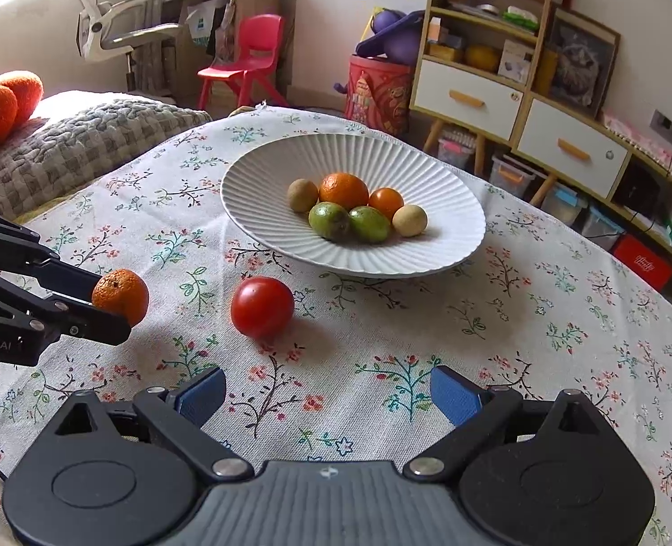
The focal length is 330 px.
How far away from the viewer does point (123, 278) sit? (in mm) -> 161 mm
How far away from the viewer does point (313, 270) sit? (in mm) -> 235 mm
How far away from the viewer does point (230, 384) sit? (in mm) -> 168 mm
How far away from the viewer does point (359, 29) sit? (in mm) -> 1202 mm
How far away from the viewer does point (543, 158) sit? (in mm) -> 892 mm
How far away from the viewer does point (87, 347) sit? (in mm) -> 165 mm
